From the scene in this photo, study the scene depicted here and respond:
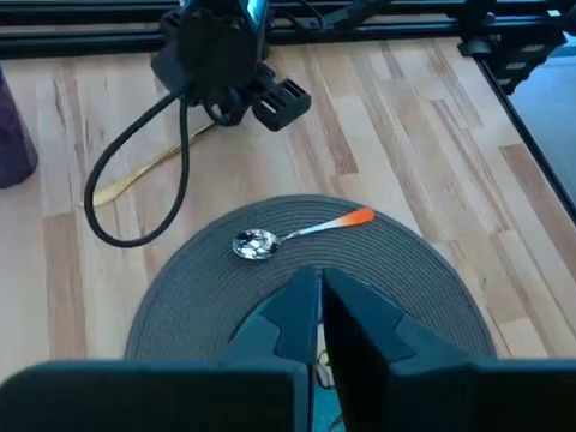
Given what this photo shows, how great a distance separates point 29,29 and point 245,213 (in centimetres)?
35.8

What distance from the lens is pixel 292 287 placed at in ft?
0.30

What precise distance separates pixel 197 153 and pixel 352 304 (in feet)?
1.31

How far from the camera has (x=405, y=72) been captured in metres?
0.58

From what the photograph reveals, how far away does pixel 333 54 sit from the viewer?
564 mm

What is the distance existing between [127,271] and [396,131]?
37.5 centimetres

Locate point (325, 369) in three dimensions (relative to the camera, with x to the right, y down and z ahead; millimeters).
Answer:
(36, 145, 367)

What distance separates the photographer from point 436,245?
45.7cm

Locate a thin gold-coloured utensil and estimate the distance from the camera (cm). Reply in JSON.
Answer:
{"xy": [142, 174], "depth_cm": 42.3}

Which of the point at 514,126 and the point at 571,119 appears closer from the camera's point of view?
the point at 514,126

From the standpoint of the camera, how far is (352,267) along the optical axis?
422mm

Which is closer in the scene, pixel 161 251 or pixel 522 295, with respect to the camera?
pixel 161 251

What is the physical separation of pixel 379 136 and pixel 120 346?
0.39 meters

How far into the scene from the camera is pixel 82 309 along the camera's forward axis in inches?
13.95

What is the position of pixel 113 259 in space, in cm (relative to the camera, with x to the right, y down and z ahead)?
(-17.1, 4.3, 37.9)

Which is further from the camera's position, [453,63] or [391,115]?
[453,63]

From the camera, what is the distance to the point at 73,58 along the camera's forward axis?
47.5cm

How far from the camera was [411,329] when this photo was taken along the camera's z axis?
69 millimetres
